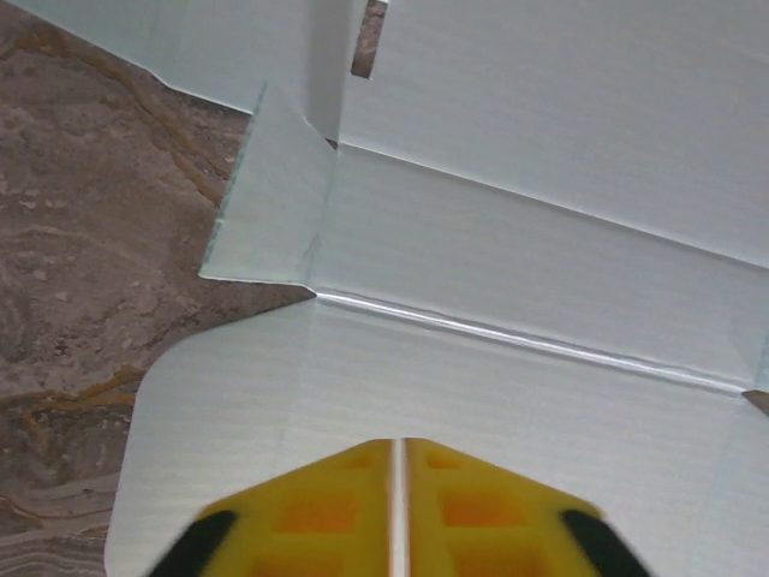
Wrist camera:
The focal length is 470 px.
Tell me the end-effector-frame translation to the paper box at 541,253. Right: 42 millimetres / up: 22 millimetres / forward: 59 millimetres.
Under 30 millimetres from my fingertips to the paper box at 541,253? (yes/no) No.
